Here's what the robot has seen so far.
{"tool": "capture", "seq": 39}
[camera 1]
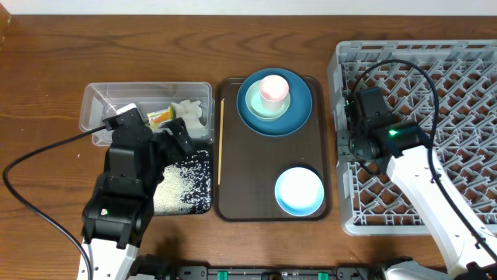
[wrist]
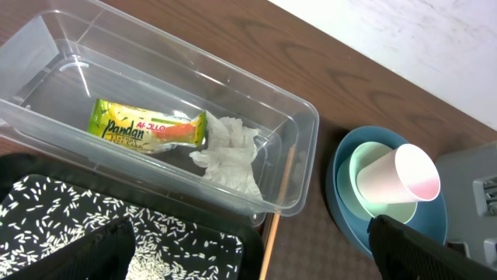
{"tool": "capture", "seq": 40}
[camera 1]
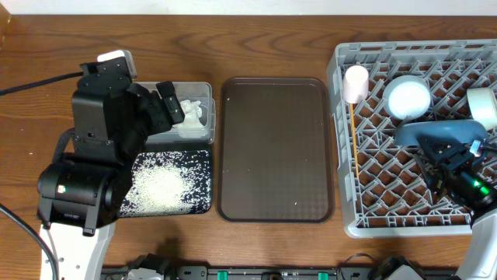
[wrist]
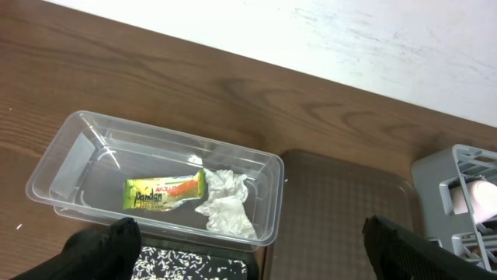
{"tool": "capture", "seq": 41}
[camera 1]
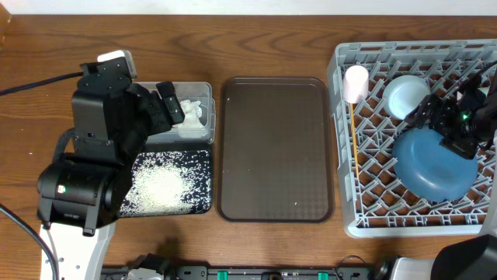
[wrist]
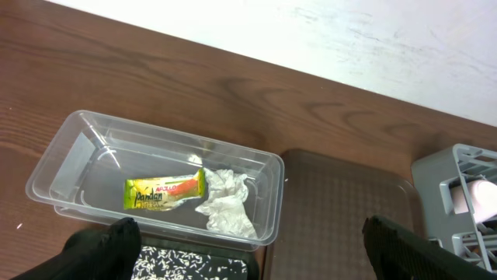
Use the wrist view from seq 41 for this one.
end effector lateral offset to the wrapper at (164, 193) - Left by 14.1cm
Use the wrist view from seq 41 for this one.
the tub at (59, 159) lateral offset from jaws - Left by 26.4cm
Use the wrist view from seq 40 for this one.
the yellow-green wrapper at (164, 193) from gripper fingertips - 35.5cm
